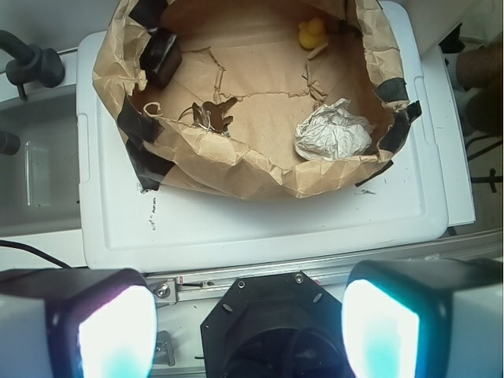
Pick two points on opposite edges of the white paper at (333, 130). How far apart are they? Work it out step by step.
Real span ~ 8.3 cm
Endpoints: (293, 142), (368, 121)
Span in pixels = sqrt((368 - 293)**2 + (142 - 121)**2) = 78 px
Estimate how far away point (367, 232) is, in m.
0.287
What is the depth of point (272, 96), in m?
0.300
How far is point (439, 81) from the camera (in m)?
0.298
